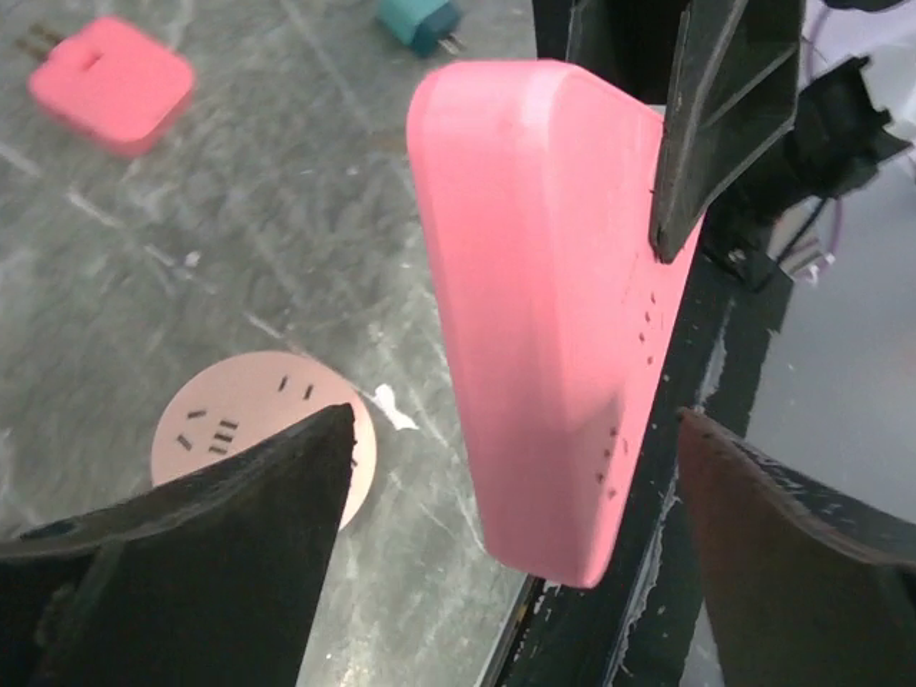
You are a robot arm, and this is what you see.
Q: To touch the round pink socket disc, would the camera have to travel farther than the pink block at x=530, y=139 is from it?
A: Yes.
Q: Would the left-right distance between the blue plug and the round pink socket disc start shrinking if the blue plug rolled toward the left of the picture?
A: Yes.
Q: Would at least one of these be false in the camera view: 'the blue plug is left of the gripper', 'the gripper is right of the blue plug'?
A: No.
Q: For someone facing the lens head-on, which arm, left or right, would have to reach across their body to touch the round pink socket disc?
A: Left.
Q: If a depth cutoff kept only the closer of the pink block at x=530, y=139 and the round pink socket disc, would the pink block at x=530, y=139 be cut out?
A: No.
